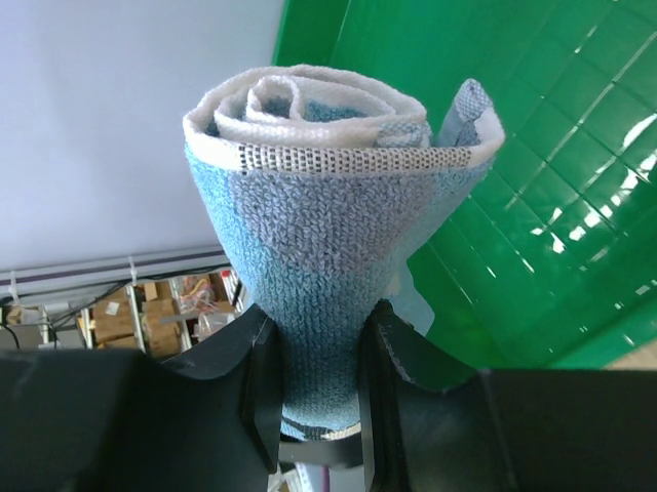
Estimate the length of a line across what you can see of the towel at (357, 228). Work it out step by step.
Physical size ≈ 5.9 cm
Endpoints: (236, 271), (470, 189)
Apparent size = √((470 - 236)² + (271 - 189)²) = 248 px
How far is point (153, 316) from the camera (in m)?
3.004
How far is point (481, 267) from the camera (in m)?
0.284
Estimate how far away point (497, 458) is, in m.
0.031
